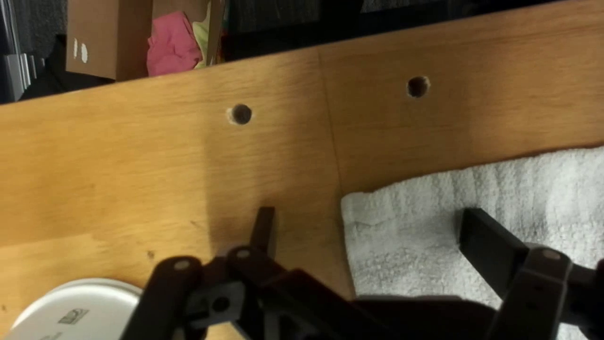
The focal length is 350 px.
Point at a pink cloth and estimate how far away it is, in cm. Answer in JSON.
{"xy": [175, 53], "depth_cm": 100.4}
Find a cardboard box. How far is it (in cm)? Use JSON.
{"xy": [107, 22], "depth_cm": 85.3}
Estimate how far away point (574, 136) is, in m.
0.153
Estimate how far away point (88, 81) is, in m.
0.954
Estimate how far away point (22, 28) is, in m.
1.050
